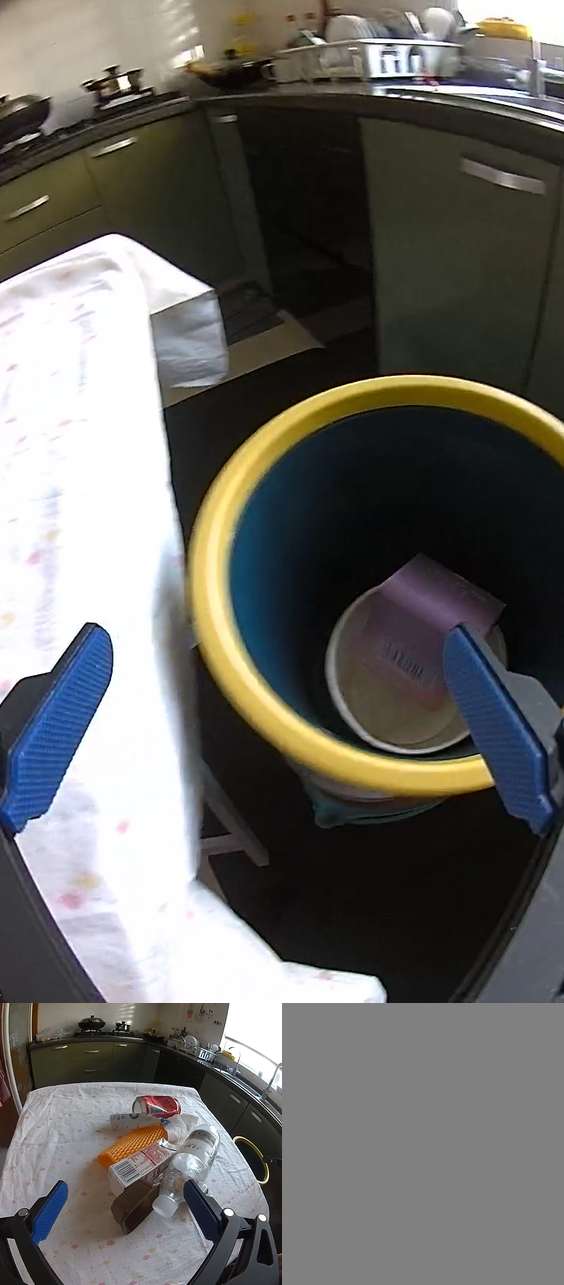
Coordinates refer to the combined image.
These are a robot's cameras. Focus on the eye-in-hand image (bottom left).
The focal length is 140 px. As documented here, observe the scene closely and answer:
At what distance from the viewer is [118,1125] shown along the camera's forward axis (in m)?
0.288

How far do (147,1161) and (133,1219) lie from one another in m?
0.083

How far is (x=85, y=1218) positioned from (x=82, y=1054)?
1486mm

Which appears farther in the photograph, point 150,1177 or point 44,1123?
point 44,1123

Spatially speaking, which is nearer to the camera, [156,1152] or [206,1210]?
[206,1210]

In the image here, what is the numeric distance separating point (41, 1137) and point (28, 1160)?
0.061 metres

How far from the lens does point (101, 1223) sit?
17.4cm

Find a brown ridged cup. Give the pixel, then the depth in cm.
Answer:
(135, 1205), 14.0 cm

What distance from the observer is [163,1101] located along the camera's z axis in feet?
1.097

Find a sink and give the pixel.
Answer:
(276, 1112)

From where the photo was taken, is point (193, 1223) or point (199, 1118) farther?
point (199, 1118)

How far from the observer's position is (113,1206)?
14.9 cm

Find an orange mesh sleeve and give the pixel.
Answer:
[131,1144]

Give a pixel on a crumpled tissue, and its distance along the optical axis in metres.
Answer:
(181, 1128), 0.291 metres

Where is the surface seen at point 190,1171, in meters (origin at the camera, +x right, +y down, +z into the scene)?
(0.067, 0.038, 0.185)

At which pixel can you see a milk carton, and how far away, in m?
(141, 1168), 0.192 m

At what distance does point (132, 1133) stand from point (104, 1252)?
0.211 m

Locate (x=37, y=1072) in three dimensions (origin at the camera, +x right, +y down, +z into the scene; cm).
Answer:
(-101.2, -72.2, 101.4)

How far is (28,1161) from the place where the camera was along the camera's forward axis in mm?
202

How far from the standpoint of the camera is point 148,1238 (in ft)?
0.567

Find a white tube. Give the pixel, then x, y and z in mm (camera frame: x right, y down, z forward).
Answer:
(134, 1121), at (-13, -45, 288)

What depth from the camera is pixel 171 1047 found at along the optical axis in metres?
1.282

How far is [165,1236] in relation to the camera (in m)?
0.179
